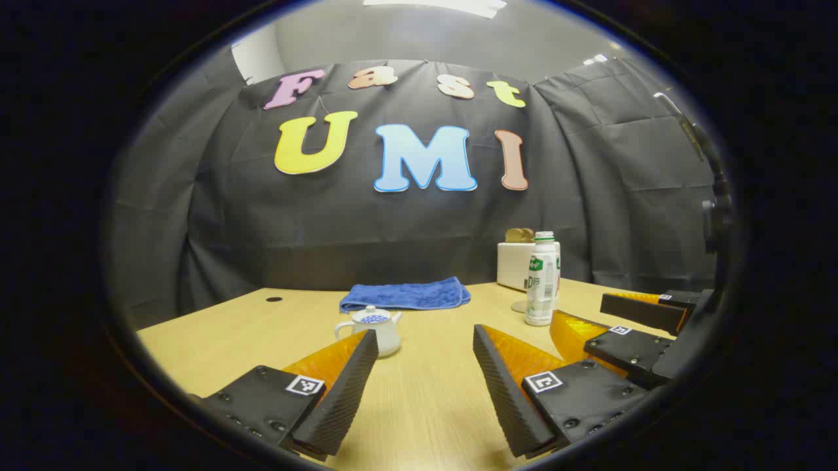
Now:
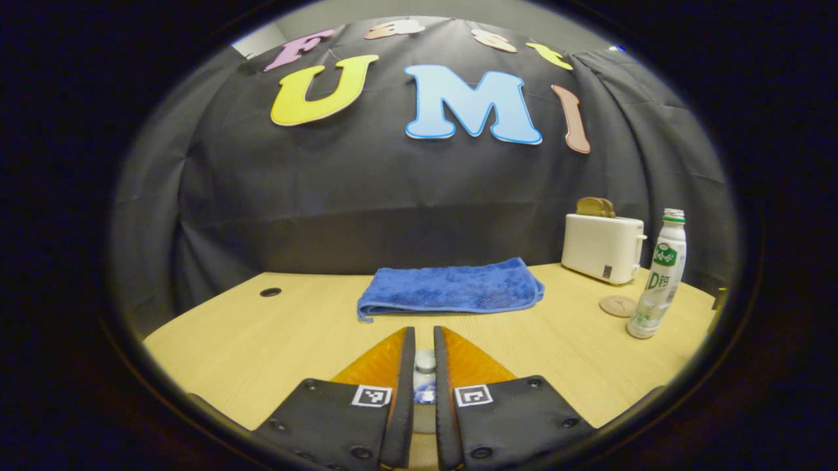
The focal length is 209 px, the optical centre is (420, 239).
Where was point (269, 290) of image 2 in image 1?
[272, 298]
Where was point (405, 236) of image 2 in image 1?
[373, 262]
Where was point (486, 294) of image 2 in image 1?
[423, 297]
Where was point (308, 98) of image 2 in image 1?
[303, 150]
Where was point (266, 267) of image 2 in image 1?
[265, 284]
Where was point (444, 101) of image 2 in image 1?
[402, 159]
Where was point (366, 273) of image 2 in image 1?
[344, 290]
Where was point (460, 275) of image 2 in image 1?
[410, 288]
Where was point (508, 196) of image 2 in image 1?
[448, 232]
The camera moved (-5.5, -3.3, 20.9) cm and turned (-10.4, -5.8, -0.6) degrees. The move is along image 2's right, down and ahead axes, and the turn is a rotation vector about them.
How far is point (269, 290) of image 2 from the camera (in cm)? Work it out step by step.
Same point in image 1: (272, 298)
Lens distortion: too large to triangulate
Depth ≈ 43.2 cm
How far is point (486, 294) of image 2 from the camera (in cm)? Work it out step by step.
Same point in image 1: (423, 297)
Lens distortion: too large to triangulate
Depth ≈ 36.4 cm
